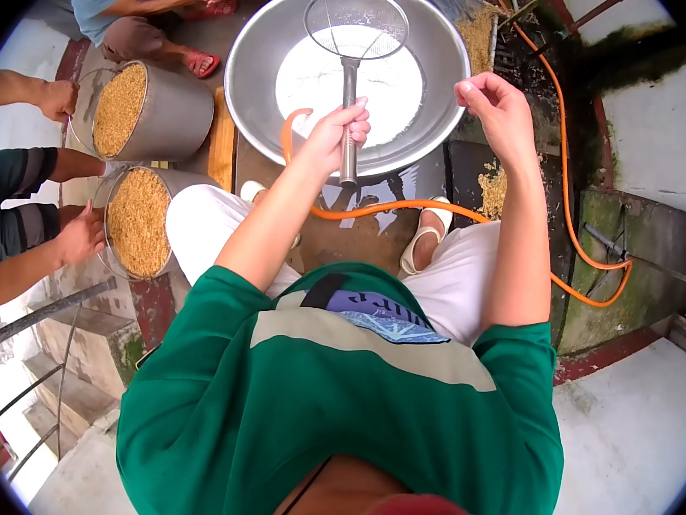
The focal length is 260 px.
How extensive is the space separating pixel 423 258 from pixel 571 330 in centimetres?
81.2

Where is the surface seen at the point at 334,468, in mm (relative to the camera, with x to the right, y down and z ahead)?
(-7, 147, 141)

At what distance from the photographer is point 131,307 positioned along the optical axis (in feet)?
2.164

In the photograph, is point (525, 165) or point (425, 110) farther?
point (425, 110)

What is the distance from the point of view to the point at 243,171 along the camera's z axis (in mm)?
788

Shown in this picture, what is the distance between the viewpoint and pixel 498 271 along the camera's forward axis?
283 mm

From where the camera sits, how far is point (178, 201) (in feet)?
1.182

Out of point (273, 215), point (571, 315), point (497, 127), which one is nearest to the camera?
point (497, 127)

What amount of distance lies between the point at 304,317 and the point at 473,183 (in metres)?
0.707

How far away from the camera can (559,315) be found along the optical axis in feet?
2.624

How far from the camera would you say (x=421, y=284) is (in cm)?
41.4

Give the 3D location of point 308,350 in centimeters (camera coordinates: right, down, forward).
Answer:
(-2.9, 7.8, 21.3)

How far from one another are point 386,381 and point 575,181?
3.343 ft

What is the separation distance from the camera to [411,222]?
2.602 ft

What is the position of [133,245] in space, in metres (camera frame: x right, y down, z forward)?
(-0.511, -0.029, 0.495)

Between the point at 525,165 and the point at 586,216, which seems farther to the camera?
the point at 586,216

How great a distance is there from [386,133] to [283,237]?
0.558 metres

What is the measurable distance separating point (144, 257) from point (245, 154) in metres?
0.455

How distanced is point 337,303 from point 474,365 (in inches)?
7.43

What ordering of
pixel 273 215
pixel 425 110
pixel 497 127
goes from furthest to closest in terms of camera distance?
pixel 425 110 → pixel 273 215 → pixel 497 127

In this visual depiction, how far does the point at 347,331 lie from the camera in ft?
0.775

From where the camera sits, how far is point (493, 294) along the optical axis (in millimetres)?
297

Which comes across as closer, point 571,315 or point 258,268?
point 258,268
